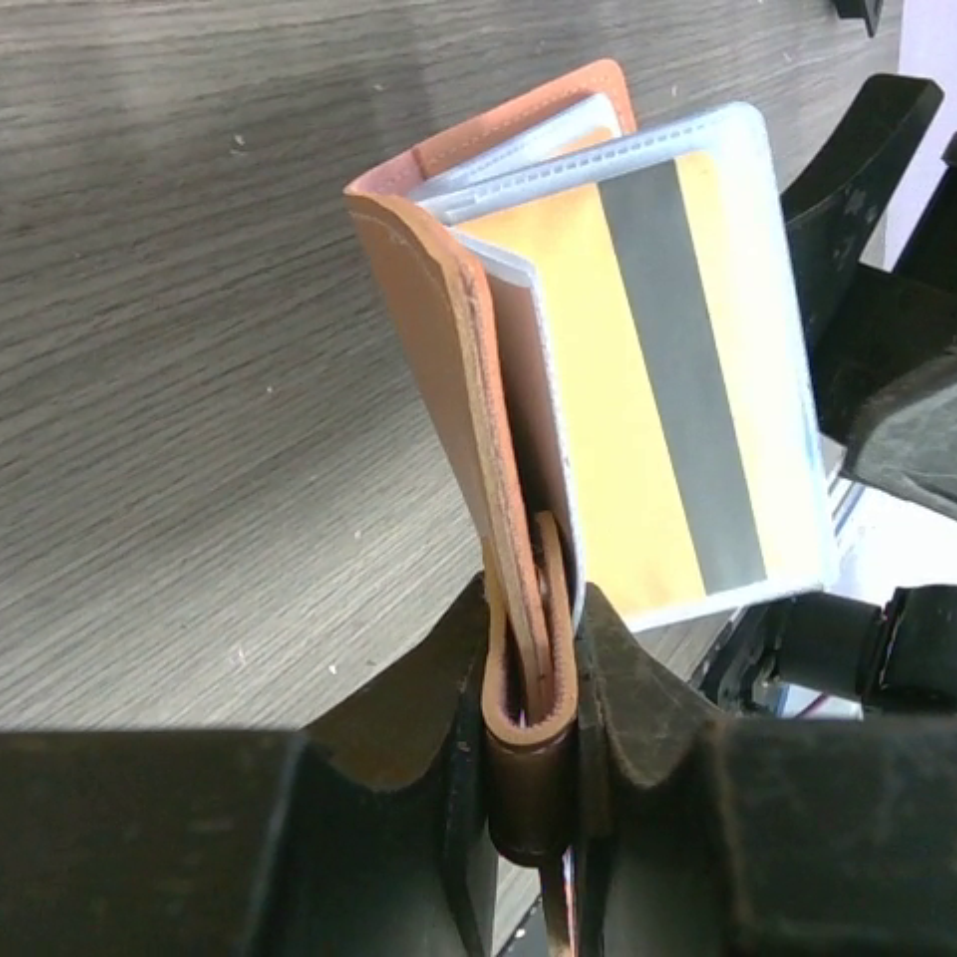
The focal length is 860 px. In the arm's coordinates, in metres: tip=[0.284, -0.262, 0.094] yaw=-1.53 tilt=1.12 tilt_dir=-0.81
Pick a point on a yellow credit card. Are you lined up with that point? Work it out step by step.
Yellow credit card: pixel (660, 381)
Spot straight below the gripper: (228, 516)
Error right in the image ≈ 0.030 m
Error up in the image ≈ 0.033 m
Image right, in the arm's axes = (cos(yaw), sin(yaw)) = (cos(-1.53), sin(-1.53)) = (0.041, -0.999)
Image up, in the arm's axes = (-sin(yaw), cos(yaw)) = (0.999, 0.041)
Move = error right · image right + error up · image up = 0.030 · (0.041, -0.999) + 0.033 · (0.999, 0.041) = (0.034, -0.029) m
New position = tip + move = (0.284, -0.262) + (0.034, -0.029) = (0.318, -0.291) m
Distance to move = √(0.034² + (-0.029)²) = 0.045 m
Lined up (within 0.02 m)? 0.045 ≥ 0.02, so no
